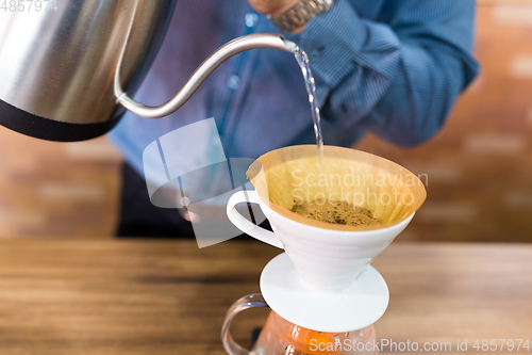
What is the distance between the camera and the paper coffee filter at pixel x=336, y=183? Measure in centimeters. 43.0 cm.
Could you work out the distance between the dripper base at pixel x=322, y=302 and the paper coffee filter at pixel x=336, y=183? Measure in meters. 0.084 m.
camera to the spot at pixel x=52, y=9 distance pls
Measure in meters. 0.444 m.
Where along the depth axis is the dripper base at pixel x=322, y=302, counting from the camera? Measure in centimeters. 42.2 cm.
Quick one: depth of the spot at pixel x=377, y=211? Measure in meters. 0.417 m.
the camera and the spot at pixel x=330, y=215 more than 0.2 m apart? Yes.
